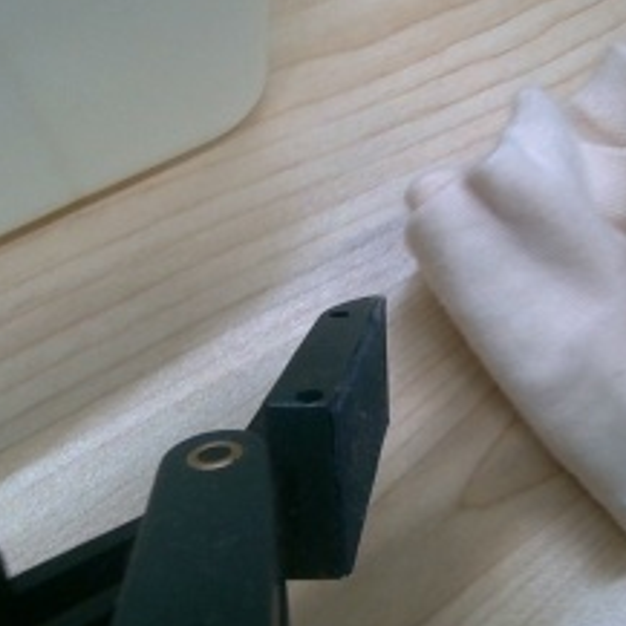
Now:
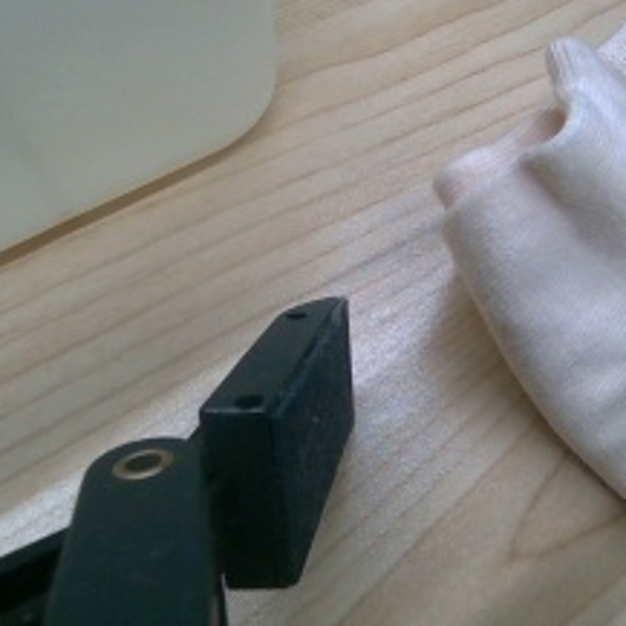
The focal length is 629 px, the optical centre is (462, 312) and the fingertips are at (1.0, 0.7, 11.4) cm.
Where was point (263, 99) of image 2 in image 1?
[255, 93]
